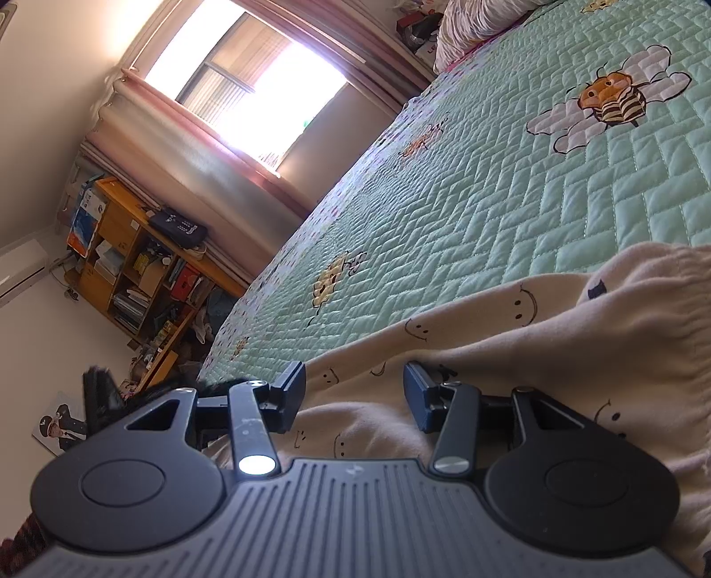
How far would I have to move to get from pixel x=363, y=232 to pixel x=335, y=277 in a straight line, in mm? 78 millimetres
which one is more distant pixel x=123, y=339 or pixel x=121, y=129 pixel x=123, y=339
From this vantage point, how far off is pixel x=335, y=277, in mm? 417 millimetres
Based on this photo, what's the distance between pixel x=123, y=339 and pixel x=121, y=129, in mm? 1715 millimetres
